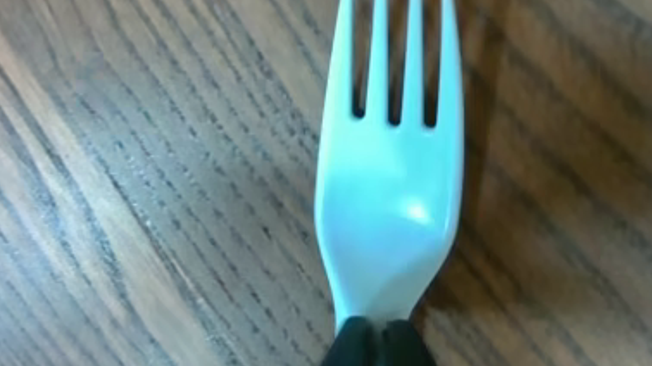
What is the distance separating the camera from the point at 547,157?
95 mm

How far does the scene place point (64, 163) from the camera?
0.115 m

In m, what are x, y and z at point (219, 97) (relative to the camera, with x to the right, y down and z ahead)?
(-0.019, -0.016, 0.105)

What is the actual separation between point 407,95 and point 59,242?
0.077 meters

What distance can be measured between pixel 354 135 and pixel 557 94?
36 mm

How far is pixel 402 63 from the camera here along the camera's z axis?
95 millimetres

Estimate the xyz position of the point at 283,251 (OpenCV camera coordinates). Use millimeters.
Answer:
(-8, 13, 111)

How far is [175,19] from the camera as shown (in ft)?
0.335

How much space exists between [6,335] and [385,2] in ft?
0.353

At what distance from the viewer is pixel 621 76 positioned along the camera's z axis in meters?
0.089

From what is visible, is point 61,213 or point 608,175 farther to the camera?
point 61,213

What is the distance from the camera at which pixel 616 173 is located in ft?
0.307

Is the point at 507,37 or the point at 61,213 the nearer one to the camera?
the point at 507,37

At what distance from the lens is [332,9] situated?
96 millimetres

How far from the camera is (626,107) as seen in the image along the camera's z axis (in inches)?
3.55

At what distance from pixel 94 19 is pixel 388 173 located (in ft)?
0.200

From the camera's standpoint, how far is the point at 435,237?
0.322 feet

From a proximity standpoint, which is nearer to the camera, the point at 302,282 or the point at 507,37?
the point at 507,37

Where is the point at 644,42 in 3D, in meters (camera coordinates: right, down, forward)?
(0.053, -0.023, 0.087)

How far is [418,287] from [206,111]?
0.165 ft
